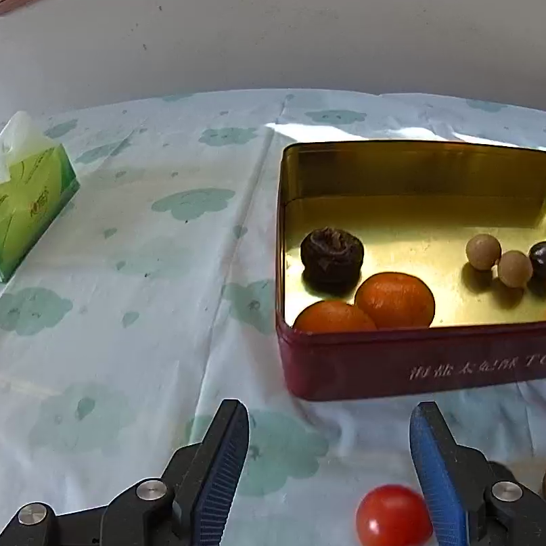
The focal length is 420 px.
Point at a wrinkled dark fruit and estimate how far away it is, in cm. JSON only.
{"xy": [333, 254], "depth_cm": 24.4}
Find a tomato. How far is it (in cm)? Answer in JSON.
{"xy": [394, 526], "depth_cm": 13.8}
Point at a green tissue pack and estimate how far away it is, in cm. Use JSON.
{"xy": [18, 187], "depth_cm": 26.9}
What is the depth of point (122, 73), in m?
0.58
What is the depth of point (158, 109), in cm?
47.1
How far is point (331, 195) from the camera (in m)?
0.32
